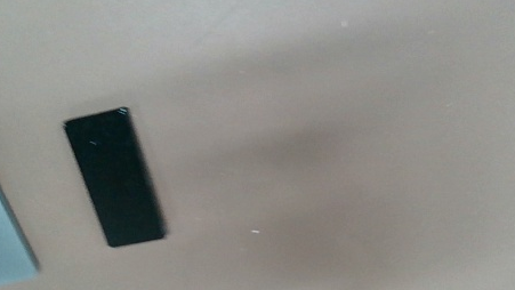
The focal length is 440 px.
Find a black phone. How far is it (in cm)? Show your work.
Position in the image: (104, 143)
Endpoints: (95, 115), (137, 243)
Size in pixels = √((137 − 95)² + (243 − 115)²) = 135 px
Actual size ≈ 15.7 cm
Distance from the camera = focal length × actual size / size in pixels = 440 × 15.7 / 135 = 51.2 cm
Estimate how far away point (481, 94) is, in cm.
47.2
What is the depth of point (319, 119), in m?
0.478
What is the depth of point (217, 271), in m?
0.549
